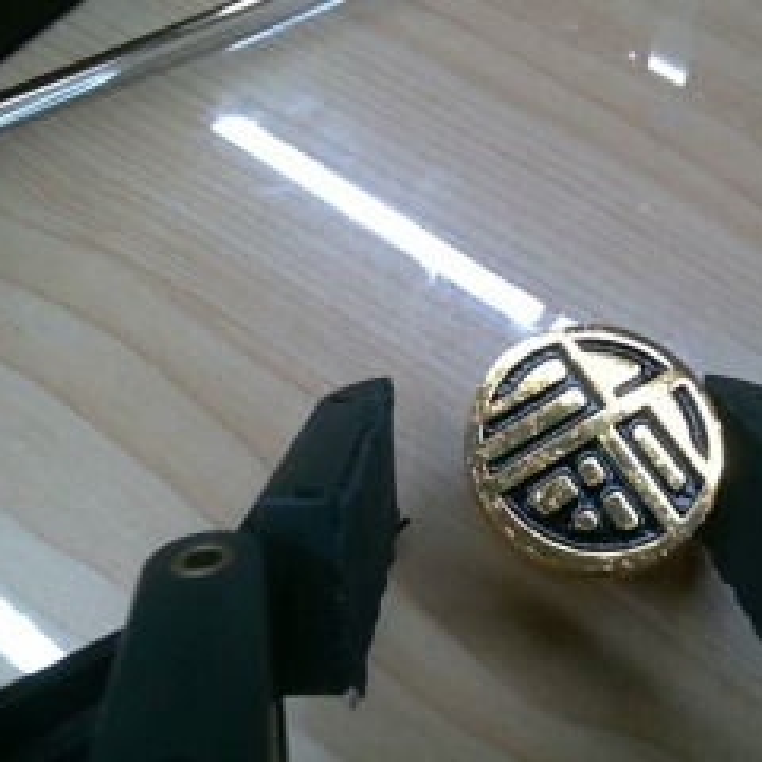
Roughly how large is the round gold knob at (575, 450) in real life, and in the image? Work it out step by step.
Physical size ≈ 2.9 cm
Endpoints: (468, 450), (722, 450)
Apparent size = 722 - 468 = 254 px
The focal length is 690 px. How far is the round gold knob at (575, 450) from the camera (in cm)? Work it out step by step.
Depth = focal length * physical size / apparent size = 690 * 2.9 / 254 = 7.9 cm
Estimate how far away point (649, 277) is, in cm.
13.0
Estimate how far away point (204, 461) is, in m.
0.12
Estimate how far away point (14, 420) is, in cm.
11.8
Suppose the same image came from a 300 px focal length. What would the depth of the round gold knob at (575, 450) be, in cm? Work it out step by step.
Depth = focal length * physical size / apparent size = 300 * 2.9 / 254 = 3.4 cm
